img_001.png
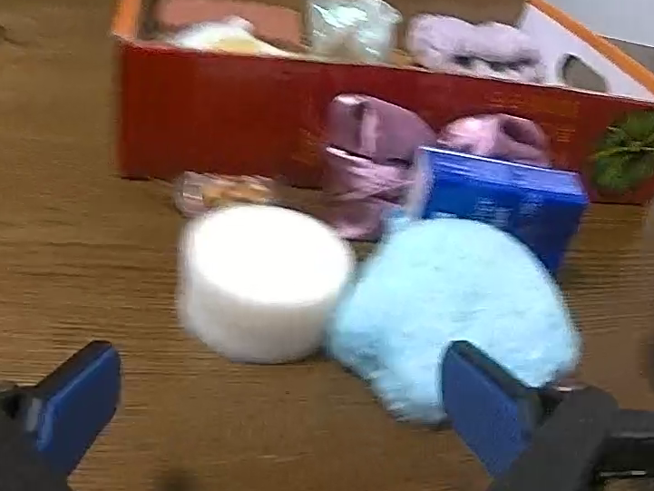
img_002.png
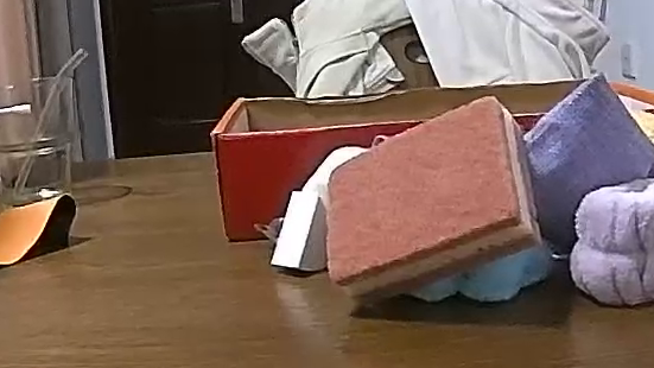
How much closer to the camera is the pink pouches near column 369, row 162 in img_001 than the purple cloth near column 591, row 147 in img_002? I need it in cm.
12.2
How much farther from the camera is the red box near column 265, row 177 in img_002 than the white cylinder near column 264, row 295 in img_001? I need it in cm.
34.3
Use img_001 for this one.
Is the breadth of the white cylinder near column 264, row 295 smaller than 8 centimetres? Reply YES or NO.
YES
